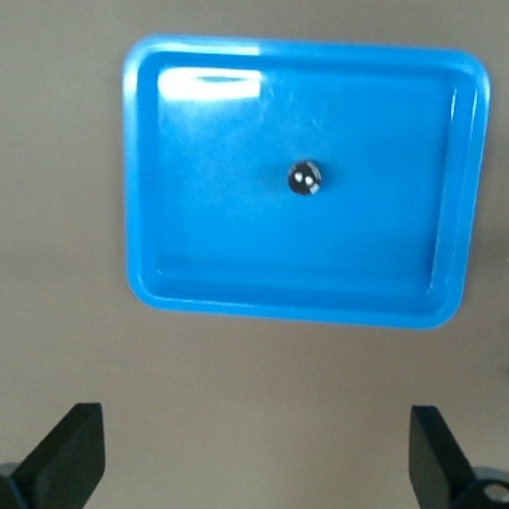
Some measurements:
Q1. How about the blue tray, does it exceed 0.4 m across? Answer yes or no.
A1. no

